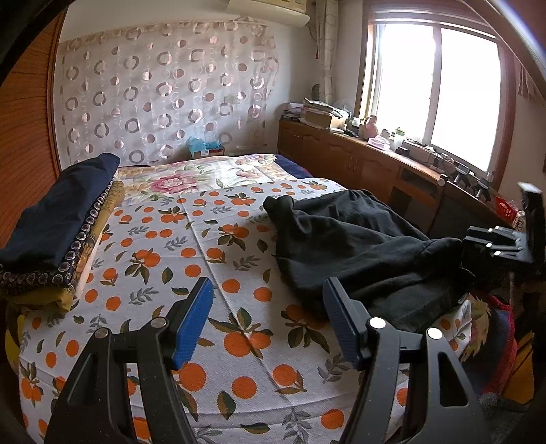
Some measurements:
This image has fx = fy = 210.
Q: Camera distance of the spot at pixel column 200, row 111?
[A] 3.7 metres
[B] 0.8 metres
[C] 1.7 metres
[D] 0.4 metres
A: C
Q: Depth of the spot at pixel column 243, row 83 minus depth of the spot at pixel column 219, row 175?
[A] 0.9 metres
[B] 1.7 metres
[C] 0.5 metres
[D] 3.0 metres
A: C
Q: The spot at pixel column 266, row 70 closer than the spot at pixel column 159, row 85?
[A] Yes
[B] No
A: B
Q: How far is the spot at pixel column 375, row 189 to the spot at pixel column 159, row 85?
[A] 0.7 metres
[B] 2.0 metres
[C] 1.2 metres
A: B
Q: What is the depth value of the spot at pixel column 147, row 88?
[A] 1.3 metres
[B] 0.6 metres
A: A
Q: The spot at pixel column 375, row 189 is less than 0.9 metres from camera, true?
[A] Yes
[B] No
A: B
